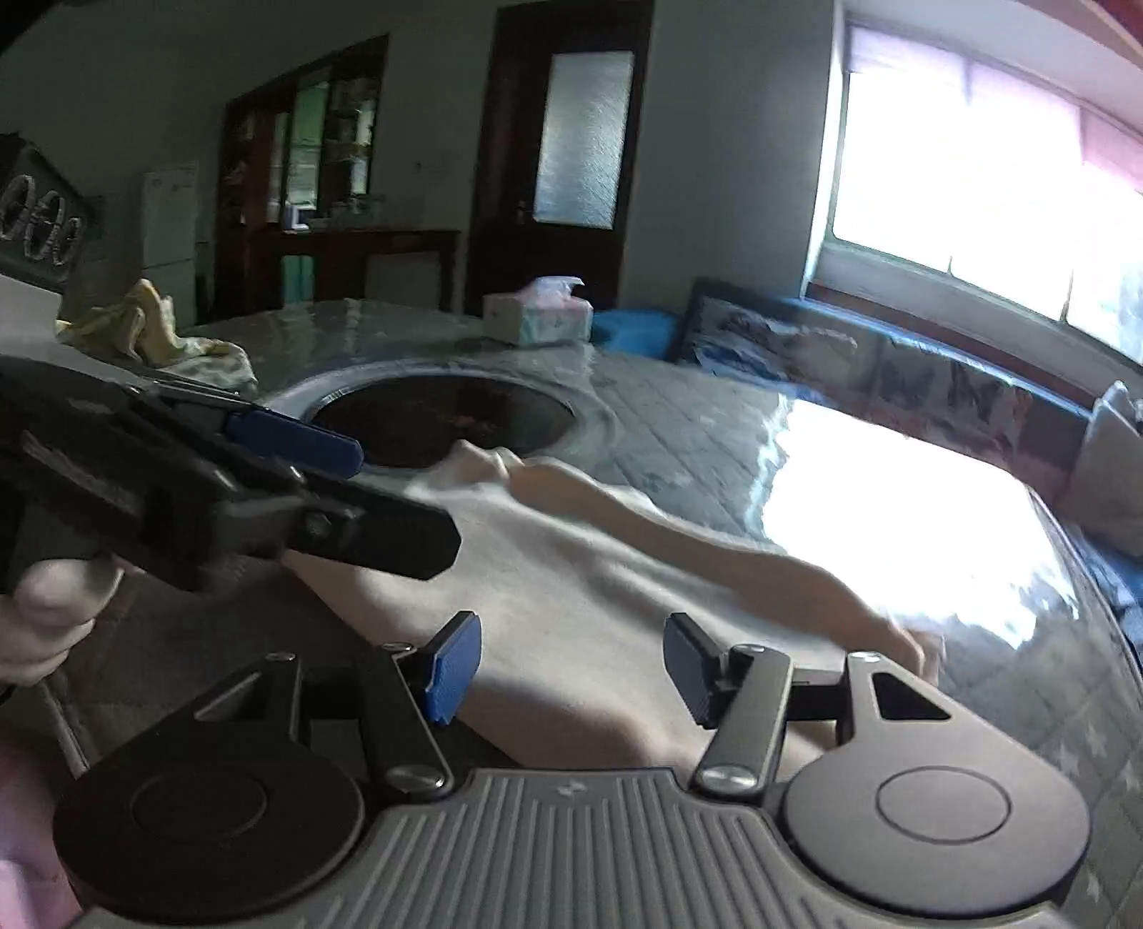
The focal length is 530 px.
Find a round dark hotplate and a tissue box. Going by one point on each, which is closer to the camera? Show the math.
Round dark hotplate: pixel (406, 421), depth ≈ 41.5 cm
Tissue box: pixel (513, 321), depth ≈ 64.0 cm
Depths: 41.5 < 64.0
Closer: round dark hotplate
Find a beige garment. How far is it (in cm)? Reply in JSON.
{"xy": [573, 572], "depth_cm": 22.8}
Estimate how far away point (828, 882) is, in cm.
3.8
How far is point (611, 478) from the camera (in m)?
0.36
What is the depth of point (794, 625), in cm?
21.1
